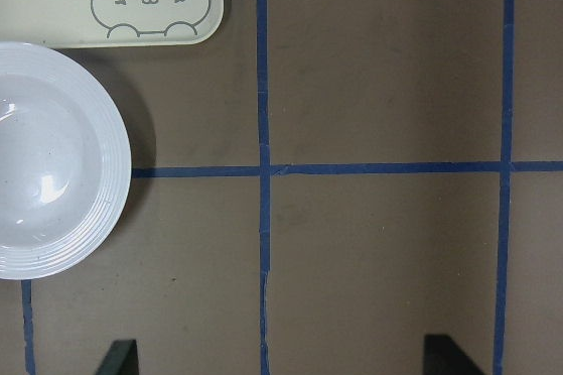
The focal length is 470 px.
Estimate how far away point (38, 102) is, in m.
0.453
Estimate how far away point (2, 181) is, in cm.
46.7
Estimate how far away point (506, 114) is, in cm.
45.9
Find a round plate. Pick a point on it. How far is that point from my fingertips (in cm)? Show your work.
Where the fingertips would meet: pixel (277, 347), depth ≈ 16.0 cm
Round plate: pixel (24, 153), depth ≈ 46.5 cm
Forward = object depth - fingertip depth = 46.5 - 16.0 = 30.5 cm
Right of the fingertips ≈ -22.8 cm
Down from the fingertips ≈ -8.2 cm
Straight-line distance = √(forward² + right² + down²) = √(30.5² + (-22.8)² + (-8.2)²) = 39.0 cm
